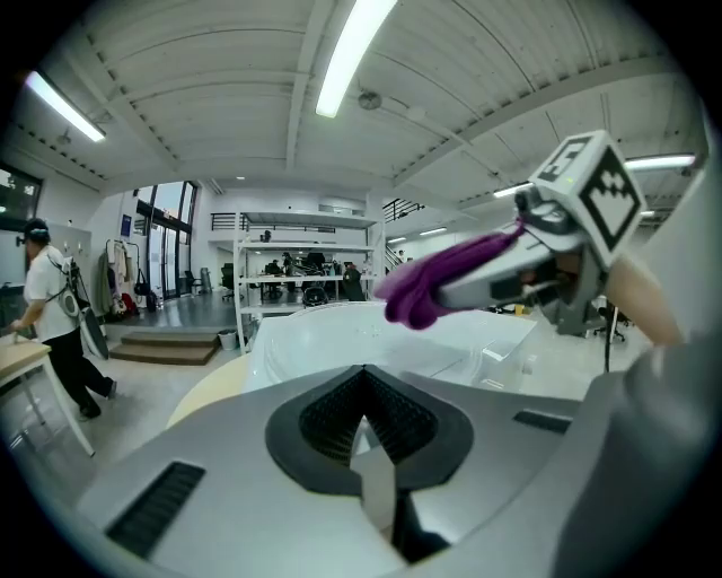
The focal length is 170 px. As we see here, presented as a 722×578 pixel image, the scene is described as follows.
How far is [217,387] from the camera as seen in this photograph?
40.5 centimetres

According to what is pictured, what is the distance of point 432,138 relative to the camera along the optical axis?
1.743m

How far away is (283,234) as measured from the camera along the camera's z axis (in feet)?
22.939

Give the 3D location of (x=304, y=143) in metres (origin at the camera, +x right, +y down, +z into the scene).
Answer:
(-0.789, -1.962, 1.914)

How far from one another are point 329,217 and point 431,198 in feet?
8.304

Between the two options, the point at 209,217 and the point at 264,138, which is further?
the point at 209,217

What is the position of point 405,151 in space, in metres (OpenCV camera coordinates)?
(0.666, -1.965, 2.107)

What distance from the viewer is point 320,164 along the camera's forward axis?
8.028ft

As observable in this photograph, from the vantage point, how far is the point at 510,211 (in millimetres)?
3491

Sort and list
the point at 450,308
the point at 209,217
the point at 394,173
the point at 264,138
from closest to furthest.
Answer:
1. the point at 450,308
2. the point at 264,138
3. the point at 394,173
4. the point at 209,217

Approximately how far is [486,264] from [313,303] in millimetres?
2139

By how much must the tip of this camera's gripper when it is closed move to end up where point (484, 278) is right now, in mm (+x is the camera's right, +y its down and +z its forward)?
(91, -58, 9)

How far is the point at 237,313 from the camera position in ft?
5.726

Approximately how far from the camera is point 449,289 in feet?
0.472

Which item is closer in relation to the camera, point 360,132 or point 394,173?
point 360,132

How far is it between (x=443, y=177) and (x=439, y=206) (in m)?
0.902

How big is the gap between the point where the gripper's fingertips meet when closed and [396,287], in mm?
82

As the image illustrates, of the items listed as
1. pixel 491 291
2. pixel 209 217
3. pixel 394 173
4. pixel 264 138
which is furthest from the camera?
pixel 209 217

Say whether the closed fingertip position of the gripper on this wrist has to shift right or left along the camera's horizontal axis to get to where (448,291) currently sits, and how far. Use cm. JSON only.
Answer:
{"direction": "right", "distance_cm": 7.2}

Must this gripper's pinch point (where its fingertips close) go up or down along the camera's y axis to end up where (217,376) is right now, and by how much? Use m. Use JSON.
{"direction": "down", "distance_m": 0.277}

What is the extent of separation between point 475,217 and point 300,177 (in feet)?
15.349

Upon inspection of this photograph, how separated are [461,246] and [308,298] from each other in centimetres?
217.3

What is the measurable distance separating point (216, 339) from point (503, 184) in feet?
18.624

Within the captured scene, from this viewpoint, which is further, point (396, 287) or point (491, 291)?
point (396, 287)

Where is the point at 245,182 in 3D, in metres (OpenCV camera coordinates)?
(-4.358, -3.862, 5.147)

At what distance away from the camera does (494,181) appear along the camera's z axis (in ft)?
8.104

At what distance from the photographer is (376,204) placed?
116.10 inches
